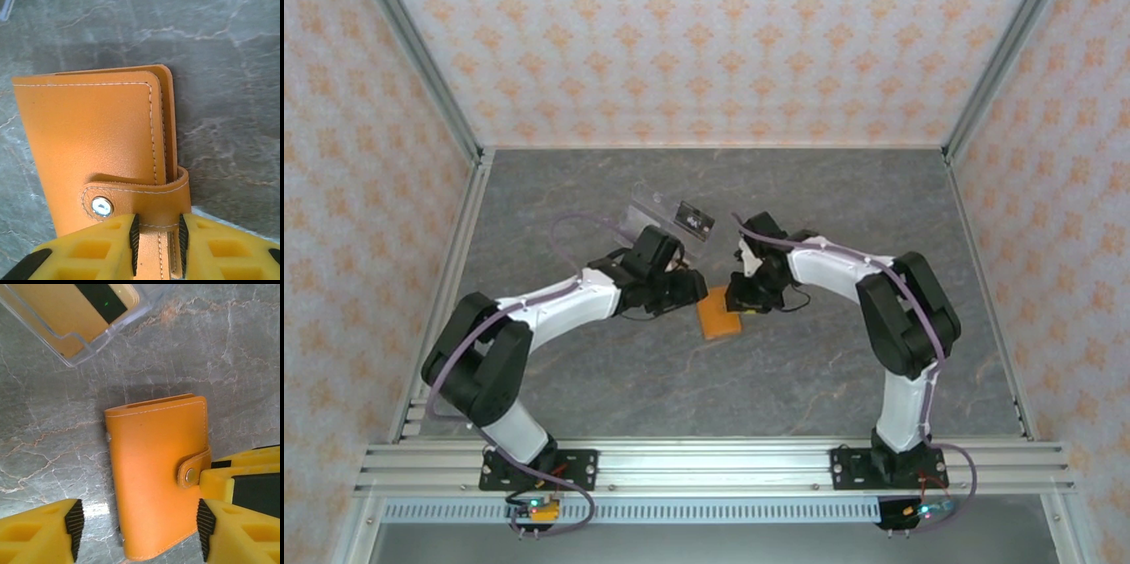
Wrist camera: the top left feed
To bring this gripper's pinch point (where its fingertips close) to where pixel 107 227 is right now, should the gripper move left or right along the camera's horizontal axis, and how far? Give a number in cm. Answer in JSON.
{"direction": "left", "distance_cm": 1.9}

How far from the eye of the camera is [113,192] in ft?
0.300

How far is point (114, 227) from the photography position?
3.13 inches

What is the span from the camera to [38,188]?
15.7cm

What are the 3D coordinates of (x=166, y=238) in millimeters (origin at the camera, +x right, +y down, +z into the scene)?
(11, 40, 91)

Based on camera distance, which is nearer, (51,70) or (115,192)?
(115,192)

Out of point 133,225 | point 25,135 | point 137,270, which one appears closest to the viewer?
point 133,225

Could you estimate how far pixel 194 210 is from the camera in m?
0.101

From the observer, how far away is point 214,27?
72mm

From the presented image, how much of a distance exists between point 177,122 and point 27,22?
3.40 inches

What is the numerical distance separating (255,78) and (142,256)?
3.39 inches

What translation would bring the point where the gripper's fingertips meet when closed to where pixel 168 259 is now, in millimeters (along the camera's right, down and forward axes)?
(4, 16, 2)

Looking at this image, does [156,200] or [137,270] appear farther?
[137,270]

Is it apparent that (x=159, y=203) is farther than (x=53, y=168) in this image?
No

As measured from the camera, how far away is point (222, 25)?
0.232 ft

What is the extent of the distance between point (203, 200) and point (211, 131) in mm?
32

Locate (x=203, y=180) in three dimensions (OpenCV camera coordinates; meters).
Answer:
(0.027, 0.017, 0.093)

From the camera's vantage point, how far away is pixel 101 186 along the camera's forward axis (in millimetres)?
93

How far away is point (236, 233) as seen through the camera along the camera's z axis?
0.069 m

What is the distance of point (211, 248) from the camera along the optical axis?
0.225 feet

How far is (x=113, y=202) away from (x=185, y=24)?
2.84 inches

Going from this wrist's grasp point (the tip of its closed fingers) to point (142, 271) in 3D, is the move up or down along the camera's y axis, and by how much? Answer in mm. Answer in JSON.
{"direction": "down", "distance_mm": 26}

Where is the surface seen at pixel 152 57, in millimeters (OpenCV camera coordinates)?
(5, -32, 86)

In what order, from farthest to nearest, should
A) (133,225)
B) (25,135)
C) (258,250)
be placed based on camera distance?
(25,135)
(133,225)
(258,250)

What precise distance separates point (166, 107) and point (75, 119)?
1.47 inches

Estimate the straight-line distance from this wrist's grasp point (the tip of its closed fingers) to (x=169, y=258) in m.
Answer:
0.016

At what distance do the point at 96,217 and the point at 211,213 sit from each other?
0.050 meters
